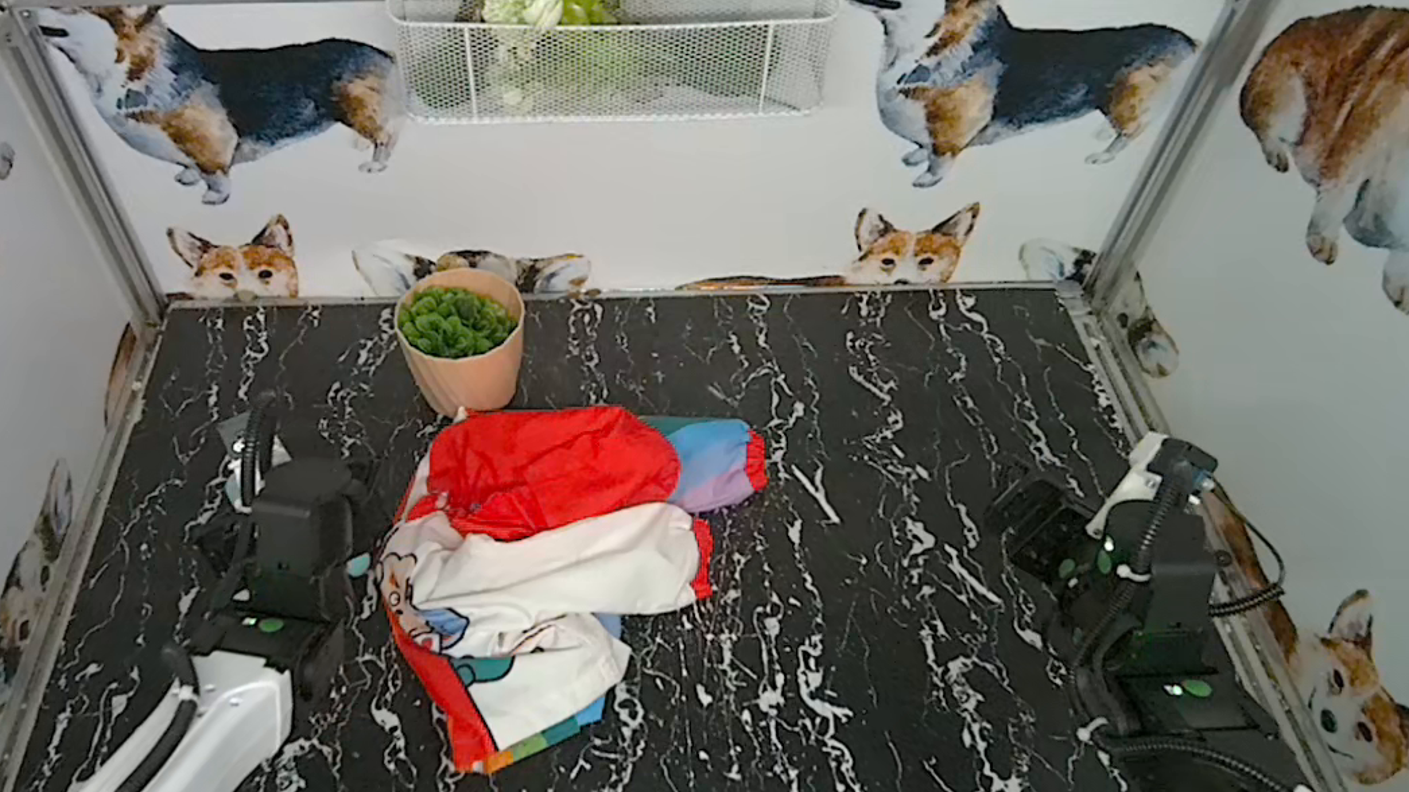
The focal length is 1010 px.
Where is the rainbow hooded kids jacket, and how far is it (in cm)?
(528, 538), 92.3 cm
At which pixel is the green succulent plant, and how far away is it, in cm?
(443, 323), 104.2 cm
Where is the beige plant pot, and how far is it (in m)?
(455, 387), 1.054 m
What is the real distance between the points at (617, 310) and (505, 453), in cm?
28.5
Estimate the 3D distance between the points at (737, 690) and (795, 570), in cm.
14.3
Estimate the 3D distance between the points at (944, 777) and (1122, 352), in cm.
64.3
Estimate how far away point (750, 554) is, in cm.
100.9
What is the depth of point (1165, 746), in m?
0.586
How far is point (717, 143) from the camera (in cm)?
112.7
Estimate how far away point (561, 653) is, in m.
0.878
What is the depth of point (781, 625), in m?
0.964
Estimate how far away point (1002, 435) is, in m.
1.107
